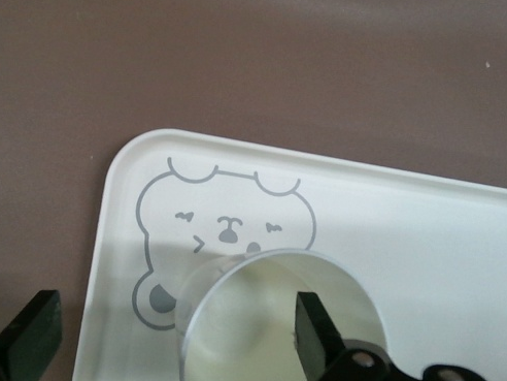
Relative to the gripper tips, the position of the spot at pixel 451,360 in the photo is lower.
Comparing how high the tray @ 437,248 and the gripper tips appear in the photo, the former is higher.
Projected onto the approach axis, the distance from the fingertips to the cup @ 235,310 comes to 1.9 inches.
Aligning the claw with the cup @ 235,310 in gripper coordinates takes 1.1 inches to the right and 0.8 inches down.
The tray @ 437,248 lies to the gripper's right.
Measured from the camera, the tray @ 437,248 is 9.7 inches away.
